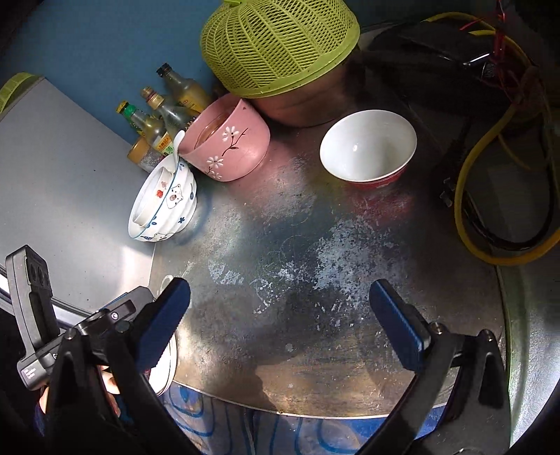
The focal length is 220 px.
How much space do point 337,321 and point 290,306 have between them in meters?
0.057

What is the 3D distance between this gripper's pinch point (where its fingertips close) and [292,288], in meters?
0.114

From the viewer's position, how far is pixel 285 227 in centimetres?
27.9

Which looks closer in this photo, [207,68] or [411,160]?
[411,160]

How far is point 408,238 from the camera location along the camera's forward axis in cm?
18.6

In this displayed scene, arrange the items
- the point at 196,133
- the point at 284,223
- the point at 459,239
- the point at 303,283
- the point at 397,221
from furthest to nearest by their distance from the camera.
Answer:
1. the point at 196,133
2. the point at 284,223
3. the point at 303,283
4. the point at 397,221
5. the point at 459,239

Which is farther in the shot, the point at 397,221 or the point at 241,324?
the point at 241,324

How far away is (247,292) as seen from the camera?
10.47 inches

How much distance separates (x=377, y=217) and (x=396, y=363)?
5.99 inches

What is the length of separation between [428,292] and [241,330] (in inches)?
8.56

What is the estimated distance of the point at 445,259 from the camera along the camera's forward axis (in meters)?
0.154

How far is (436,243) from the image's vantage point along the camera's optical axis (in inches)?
6.53

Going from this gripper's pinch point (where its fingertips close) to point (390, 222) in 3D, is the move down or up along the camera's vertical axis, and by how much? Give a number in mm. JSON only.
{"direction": "up", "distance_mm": 37}

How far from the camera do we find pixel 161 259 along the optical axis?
0.428 metres

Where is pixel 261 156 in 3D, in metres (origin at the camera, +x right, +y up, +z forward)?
(-0.026, 0.110, 0.349)

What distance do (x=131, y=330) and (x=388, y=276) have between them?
20.4 cm

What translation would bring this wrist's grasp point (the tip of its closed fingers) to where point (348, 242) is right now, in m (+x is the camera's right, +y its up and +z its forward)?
(0.076, 0.015, 0.093)

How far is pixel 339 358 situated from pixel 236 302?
0.498ft

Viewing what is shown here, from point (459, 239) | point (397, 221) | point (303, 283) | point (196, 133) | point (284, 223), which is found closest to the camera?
point (459, 239)

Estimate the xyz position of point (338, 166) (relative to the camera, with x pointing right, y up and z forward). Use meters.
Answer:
(0.070, 0.063, 0.230)

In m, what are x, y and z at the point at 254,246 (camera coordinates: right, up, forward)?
(-0.030, -0.033, 0.294)

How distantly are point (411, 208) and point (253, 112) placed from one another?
271 millimetres

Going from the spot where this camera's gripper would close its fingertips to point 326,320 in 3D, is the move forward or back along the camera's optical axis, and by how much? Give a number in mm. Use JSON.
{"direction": "forward", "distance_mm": 68}

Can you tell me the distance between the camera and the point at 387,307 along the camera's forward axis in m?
0.086

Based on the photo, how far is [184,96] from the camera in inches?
15.14

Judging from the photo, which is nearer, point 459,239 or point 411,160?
point 459,239

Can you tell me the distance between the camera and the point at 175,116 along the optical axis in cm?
36.5
